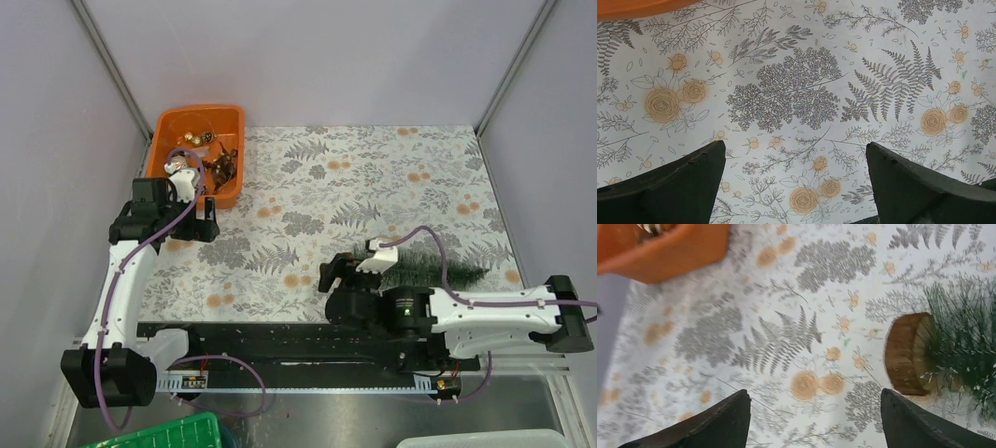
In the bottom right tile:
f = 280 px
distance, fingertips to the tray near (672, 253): 44.3 centimeters.
